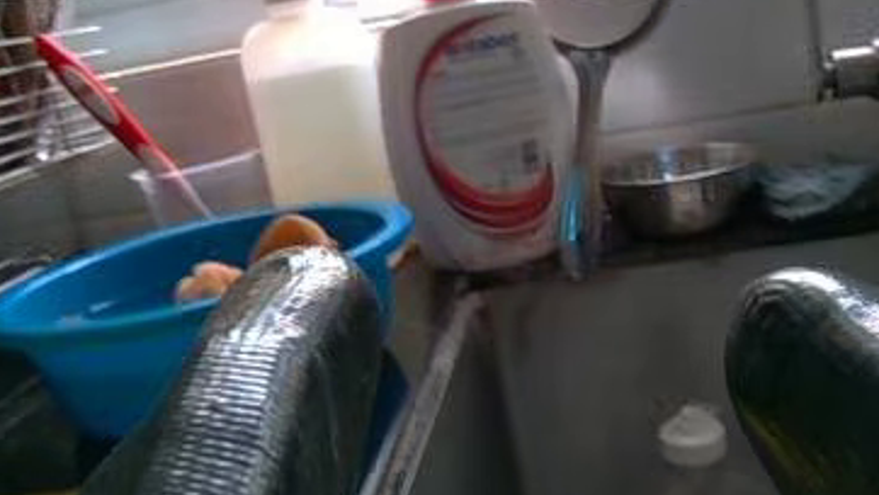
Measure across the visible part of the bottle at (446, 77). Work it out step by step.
Real size ~ 8.9 cm
Endpoints: (380, 88), (558, 60)
Apparent size = sqrt((558 - 380)**2 + (88 - 60)**2) = 180 px
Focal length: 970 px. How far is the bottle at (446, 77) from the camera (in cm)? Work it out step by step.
Distance = focal length * real size / apparent size = 970 * 8.9 / 180 = 48.0 cm
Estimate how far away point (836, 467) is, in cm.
8.0
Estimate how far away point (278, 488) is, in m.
0.063
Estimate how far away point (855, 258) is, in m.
0.472
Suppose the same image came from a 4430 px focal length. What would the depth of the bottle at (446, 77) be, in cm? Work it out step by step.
Distance = focal length * real size / apparent size = 4430 * 8.9 / 180 = 219.0 cm
